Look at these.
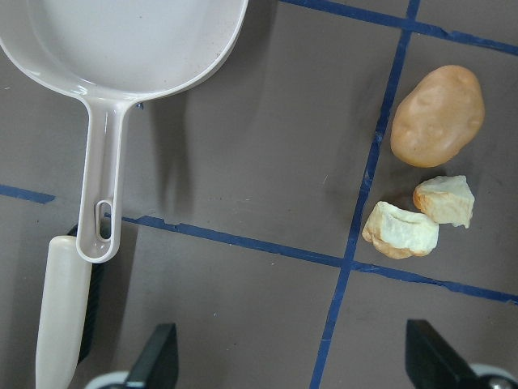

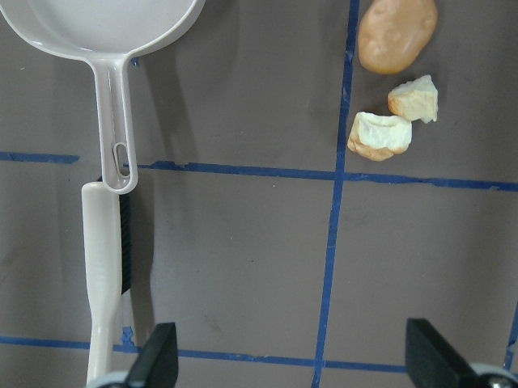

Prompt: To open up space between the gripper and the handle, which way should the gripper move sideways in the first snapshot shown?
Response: right

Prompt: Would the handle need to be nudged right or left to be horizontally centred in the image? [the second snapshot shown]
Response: right

